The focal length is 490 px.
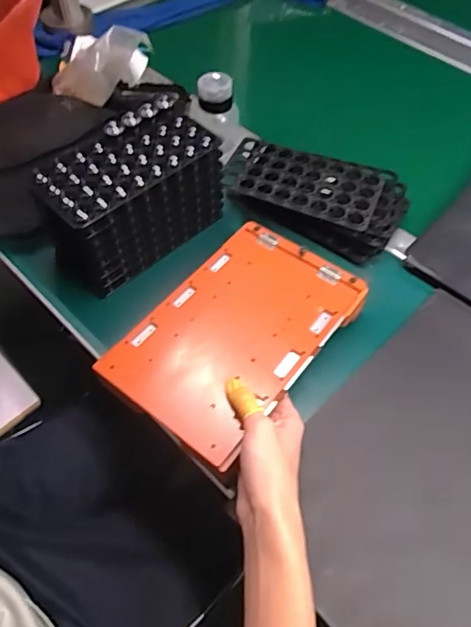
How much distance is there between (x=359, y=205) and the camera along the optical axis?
0.587 metres

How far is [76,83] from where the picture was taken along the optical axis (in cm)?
73.7

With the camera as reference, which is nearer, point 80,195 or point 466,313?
point 80,195

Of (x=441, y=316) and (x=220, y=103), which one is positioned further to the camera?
(x=220, y=103)

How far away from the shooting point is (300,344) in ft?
1.597

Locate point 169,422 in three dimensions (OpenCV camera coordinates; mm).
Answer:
(-60, 98, 453)

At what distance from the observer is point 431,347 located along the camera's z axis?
1.765 feet

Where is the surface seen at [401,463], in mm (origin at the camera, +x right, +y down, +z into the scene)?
(159, 142, 467)

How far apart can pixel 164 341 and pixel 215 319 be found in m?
0.057

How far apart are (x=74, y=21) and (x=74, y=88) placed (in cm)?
18.5

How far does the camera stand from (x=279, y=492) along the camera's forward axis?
39.2 cm

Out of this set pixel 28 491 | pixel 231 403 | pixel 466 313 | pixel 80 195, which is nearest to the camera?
pixel 231 403

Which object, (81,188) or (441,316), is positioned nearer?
(81,188)

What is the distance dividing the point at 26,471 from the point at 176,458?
0.181 meters

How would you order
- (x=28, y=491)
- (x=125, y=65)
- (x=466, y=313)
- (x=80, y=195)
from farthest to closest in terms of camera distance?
(x=125, y=65) > (x=28, y=491) > (x=466, y=313) > (x=80, y=195)

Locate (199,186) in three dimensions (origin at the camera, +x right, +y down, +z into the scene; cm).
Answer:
(-4.2, -15.0, 57.3)

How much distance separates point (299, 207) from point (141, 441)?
1.194 ft

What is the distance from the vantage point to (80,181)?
50.4 cm

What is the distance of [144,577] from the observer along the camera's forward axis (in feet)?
1.881

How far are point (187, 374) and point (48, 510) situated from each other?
27.7 centimetres

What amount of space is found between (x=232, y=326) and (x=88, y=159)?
235mm

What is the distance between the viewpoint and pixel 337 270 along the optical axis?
53.2 cm

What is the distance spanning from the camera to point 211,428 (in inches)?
17.53
